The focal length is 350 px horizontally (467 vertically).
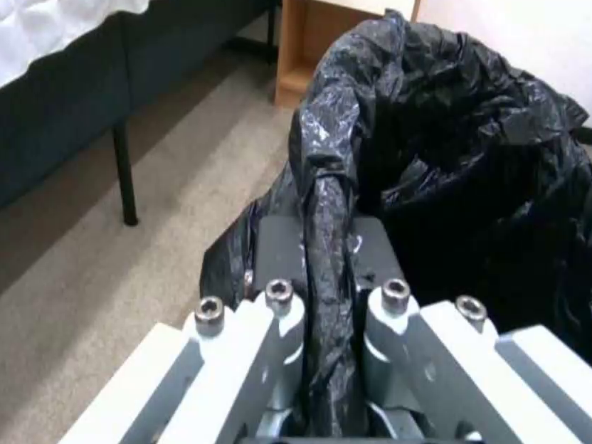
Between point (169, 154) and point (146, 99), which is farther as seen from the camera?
point (169, 154)

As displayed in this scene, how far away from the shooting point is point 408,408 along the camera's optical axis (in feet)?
0.308

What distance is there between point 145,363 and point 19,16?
0.365 meters

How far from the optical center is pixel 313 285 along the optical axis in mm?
99

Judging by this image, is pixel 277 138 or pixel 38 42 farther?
pixel 277 138

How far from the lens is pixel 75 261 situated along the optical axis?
0.626 m

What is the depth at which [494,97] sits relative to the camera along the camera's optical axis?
0.186 m

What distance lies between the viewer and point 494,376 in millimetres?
66

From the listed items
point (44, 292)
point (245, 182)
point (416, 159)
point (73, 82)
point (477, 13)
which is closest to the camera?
point (416, 159)

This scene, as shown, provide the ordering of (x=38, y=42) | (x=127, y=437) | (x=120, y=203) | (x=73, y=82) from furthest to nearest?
1. (x=120, y=203)
2. (x=73, y=82)
3. (x=38, y=42)
4. (x=127, y=437)

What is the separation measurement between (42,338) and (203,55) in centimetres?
56.3

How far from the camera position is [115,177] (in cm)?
80.7

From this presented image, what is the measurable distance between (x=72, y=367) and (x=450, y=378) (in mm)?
574

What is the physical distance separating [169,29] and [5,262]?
0.439 meters

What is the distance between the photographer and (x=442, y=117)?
7.00 inches

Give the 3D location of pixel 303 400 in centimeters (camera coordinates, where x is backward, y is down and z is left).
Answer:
(-9.4, 3.6, -0.2)

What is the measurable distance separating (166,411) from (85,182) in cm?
84.6

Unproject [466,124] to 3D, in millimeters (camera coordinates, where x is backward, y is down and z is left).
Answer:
(-184, -38, -89)

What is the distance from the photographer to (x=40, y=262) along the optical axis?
0.610 m

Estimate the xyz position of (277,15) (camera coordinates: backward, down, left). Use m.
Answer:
(-1.450, -0.657, 0.077)

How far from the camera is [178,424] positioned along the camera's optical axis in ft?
0.200

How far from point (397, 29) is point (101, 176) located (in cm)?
82.0

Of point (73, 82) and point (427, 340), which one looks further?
point (73, 82)
